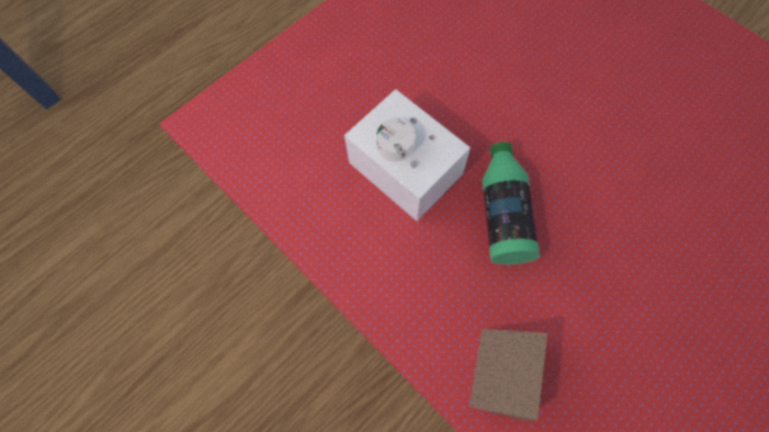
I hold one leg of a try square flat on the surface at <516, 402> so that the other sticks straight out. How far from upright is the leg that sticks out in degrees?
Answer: 46°.
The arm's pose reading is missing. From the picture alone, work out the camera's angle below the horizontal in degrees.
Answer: 69°.
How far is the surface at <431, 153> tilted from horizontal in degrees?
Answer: 0°.
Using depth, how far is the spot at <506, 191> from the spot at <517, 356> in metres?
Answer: 0.196 m.
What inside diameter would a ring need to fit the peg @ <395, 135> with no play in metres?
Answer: 0.047 m.
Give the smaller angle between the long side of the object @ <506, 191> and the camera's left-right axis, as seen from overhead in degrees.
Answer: 89°.
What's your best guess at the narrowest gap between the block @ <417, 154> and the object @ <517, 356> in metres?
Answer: 0.161 m.
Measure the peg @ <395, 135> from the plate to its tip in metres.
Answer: 0.025 m.
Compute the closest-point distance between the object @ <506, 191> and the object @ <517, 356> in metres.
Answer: 0.083 m.
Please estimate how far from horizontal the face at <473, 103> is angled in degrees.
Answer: 0°.
